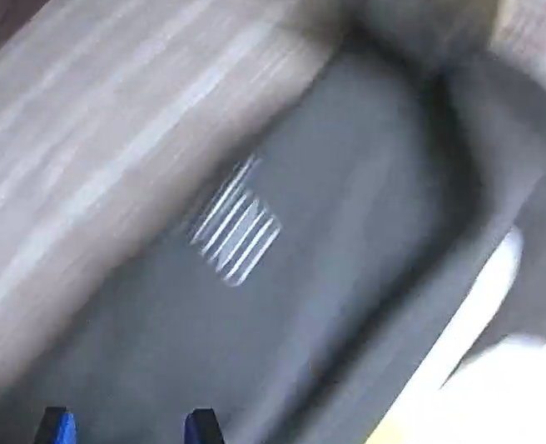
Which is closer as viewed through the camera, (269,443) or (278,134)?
(269,443)

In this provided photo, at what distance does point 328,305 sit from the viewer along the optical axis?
7.30 inches

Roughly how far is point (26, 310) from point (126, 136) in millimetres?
103

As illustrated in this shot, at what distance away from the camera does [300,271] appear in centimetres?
19.3

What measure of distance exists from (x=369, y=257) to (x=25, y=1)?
300mm

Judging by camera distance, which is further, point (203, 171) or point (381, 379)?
point (203, 171)

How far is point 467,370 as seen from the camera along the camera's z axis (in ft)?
0.575

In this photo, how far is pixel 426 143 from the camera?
8.79 inches

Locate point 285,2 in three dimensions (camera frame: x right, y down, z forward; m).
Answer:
(0.014, -0.134, 0.296)

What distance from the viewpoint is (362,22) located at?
0.260 metres

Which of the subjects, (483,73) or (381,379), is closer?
(381,379)

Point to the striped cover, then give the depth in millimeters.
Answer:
(2,192), 248 millimeters

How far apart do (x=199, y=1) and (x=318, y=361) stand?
24.0cm

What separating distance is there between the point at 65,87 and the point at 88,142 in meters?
0.054

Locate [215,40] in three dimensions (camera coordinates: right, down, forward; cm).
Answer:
(-2.8, -10.5, 28.4)

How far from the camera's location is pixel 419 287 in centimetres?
18.3

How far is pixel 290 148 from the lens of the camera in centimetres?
22.3

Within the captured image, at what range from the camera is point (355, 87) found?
24.3 cm
